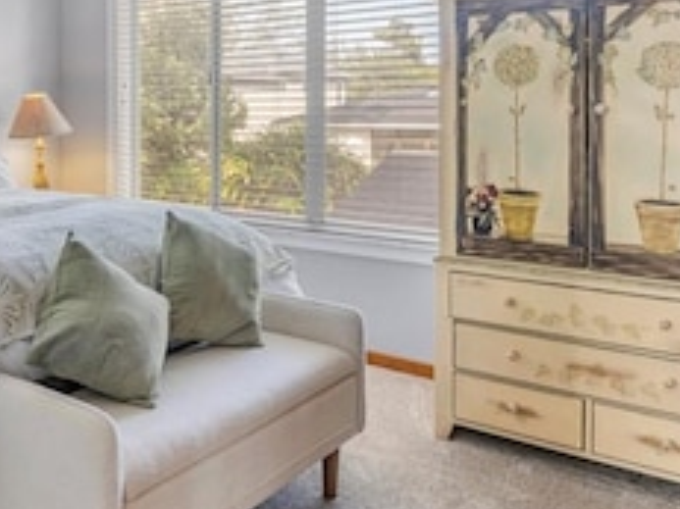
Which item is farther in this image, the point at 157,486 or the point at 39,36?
the point at 39,36

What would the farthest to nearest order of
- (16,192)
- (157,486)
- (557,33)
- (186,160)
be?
(186,160), (16,192), (557,33), (157,486)

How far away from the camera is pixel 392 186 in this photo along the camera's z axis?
12.7 ft

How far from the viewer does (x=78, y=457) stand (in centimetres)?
179

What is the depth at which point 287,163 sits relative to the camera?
4180 mm

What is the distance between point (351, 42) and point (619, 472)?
2.03 metres

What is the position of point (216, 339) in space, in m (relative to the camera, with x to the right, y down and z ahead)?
(-0.39, 0.25, 2.50)

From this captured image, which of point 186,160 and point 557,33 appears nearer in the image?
point 557,33

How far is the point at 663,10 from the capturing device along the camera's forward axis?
2.69 metres

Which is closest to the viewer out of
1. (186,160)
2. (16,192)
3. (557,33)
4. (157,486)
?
(157,486)

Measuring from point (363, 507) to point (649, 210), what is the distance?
126 centimetres

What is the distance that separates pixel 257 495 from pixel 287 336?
1.90ft

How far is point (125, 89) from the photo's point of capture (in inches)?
184

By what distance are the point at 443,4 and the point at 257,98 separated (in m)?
1.45

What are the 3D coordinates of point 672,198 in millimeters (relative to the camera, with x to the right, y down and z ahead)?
(966, -197, 2787)

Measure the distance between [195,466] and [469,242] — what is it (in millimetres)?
1452

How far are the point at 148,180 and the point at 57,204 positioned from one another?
66.5 inches

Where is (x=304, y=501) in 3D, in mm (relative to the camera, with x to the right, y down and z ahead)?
(-140, 736, 2686)

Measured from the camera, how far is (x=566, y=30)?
9.25ft

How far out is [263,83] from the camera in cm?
418

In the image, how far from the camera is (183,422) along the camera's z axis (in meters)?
2.02

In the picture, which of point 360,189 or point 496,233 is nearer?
point 496,233

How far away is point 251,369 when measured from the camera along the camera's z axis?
238cm
